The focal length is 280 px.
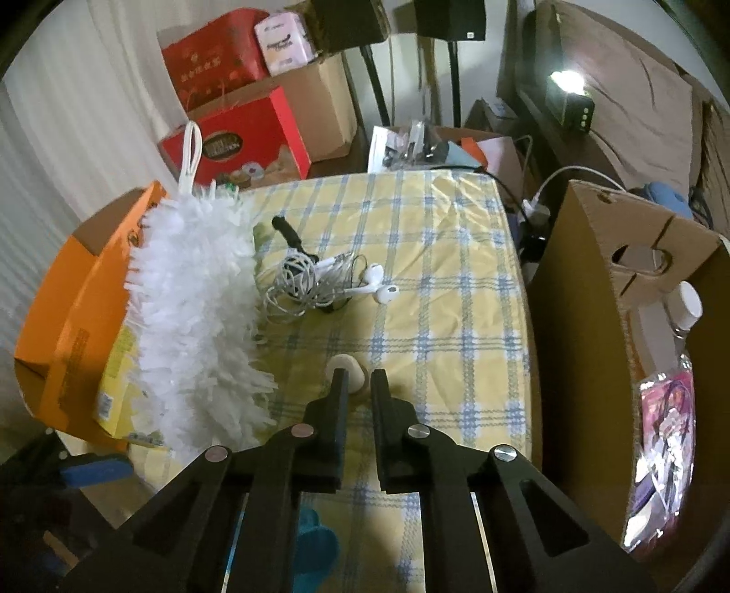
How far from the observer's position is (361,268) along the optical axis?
0.213 m

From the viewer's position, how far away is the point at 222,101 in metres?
0.481

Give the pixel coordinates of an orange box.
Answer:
(78, 319)

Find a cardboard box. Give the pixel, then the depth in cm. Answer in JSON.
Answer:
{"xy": [593, 283], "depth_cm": 12.2}

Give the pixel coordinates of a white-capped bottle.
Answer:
(687, 306)

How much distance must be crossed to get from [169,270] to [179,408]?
0.278 feet

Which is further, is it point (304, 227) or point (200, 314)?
point (304, 227)

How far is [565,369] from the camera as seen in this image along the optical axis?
0.482 feet

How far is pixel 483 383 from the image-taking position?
14.9 centimetres

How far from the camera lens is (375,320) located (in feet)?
0.612

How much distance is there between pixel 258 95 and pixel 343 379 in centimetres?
61.4

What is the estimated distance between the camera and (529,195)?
0.484 meters

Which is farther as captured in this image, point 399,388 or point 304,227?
point 304,227

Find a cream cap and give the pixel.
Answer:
(352, 372)

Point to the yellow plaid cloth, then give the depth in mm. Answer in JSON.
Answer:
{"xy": [434, 256], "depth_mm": 206}

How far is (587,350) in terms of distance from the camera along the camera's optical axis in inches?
4.82

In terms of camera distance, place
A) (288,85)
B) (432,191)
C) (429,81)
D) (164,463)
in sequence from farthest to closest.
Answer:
(429,81), (288,85), (432,191), (164,463)

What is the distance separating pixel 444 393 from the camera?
0.498ft

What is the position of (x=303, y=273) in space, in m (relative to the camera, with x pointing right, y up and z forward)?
(-0.037, 0.020, 0.191)

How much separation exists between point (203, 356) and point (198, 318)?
0.87 inches

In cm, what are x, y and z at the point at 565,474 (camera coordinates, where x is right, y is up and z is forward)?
(12.2, -10.1, 10.8)

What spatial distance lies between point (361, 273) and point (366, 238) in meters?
0.036
